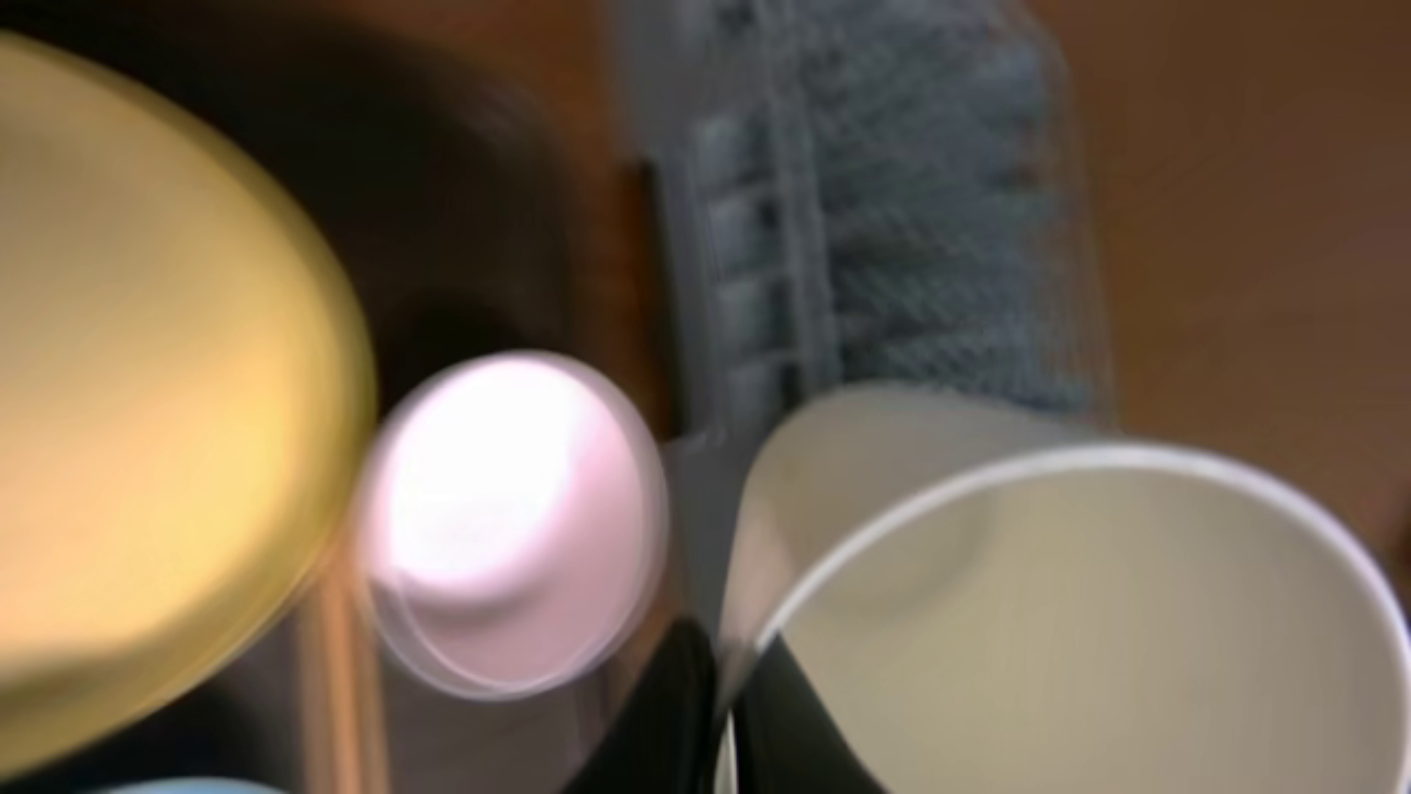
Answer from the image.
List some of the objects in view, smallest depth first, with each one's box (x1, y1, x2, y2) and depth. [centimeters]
1. yellow bowl: [0, 33, 375, 779]; 22.2 cm
2. gray wire rack: [613, 0, 1111, 629]; 45.2 cm

